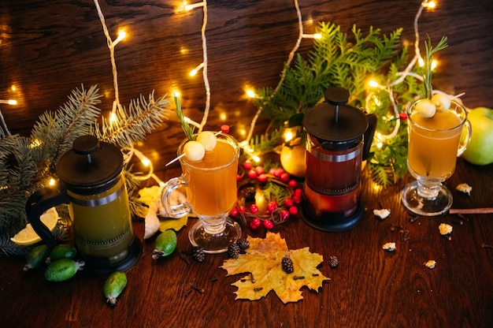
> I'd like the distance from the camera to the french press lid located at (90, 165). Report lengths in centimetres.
about 102.1 centimetres
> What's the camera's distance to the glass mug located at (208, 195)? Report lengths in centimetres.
about 107.7 centimetres
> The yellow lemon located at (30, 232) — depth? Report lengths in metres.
about 1.104 metres
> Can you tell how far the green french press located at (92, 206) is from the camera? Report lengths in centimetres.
about 103.5 centimetres
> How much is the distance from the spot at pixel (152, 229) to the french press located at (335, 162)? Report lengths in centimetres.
about 25.0 centimetres
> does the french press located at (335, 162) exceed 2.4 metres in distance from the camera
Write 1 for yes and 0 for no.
0
